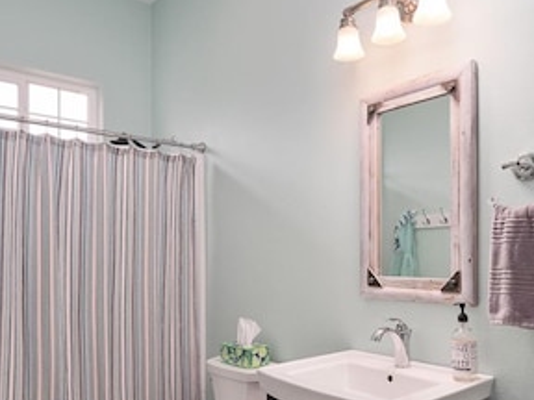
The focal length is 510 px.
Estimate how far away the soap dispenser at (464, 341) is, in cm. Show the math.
Edge pixels: (464, 303), (464, 380)
Real size ≈ 24.3 cm
Size in the image = 380 - 303 = 77 px
Distance = focal length · real size / size in the image = 510 · 24.3 / 77 = 160.9 cm
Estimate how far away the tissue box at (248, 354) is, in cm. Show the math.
Edge pixels: (219, 355), (270, 356)
Real size ≈ 23.5 cm
Size in the image = √((270 - 219)² + (356 - 355)²) = 51 px
Distance = focal length · real size / size in the image = 510 · 23.5 / 51 = 235.0 cm
